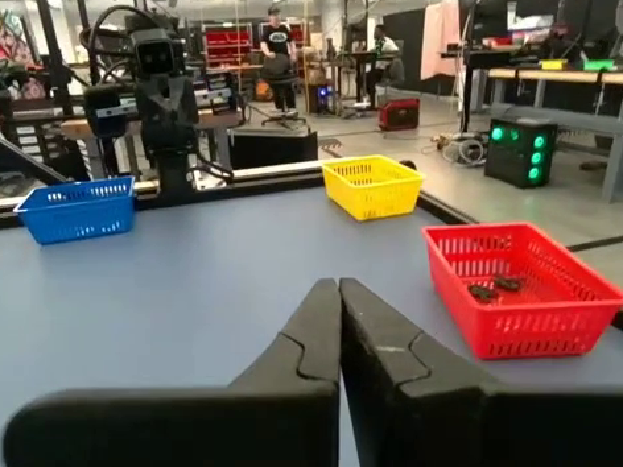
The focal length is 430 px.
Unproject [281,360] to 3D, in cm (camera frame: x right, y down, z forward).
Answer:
(-0.5, 1.9, 6.5)

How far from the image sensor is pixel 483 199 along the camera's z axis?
9.120 ft

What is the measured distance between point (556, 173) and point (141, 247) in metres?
3.391

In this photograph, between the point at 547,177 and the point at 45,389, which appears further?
the point at 547,177

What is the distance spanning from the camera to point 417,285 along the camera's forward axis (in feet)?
1.403

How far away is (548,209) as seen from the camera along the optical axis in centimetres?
257.1

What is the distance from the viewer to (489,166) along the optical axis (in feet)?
10.912

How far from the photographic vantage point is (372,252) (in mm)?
502

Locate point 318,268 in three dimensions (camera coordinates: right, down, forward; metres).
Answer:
(0.007, 0.038, 0.469)

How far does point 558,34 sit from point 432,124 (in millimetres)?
1401

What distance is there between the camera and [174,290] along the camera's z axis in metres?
0.442

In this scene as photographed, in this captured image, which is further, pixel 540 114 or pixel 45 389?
pixel 540 114

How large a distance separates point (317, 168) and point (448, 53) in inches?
132.06

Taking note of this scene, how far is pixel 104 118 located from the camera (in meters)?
0.526

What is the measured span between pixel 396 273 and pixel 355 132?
3783 mm

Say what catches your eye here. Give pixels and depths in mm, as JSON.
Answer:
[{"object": "red bin", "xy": [510, 338], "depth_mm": 322}]

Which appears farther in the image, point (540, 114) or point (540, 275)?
point (540, 114)

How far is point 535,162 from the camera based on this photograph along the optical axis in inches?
116.86
